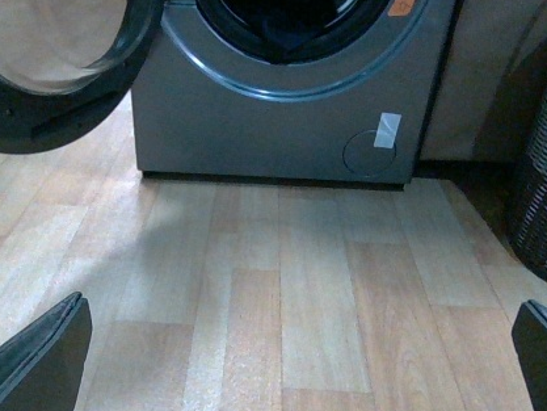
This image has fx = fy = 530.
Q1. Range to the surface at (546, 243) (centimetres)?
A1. I'd estimate 99.7 cm.

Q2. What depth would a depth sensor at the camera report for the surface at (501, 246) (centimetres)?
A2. Depth: 109.0 cm.

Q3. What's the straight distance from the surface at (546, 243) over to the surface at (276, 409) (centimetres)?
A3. Just about 61.9 cm.

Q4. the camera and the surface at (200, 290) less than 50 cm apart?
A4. no

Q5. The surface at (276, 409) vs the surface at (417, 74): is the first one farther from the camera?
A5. no

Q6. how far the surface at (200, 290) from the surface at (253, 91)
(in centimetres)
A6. I'd say 41.4 cm.

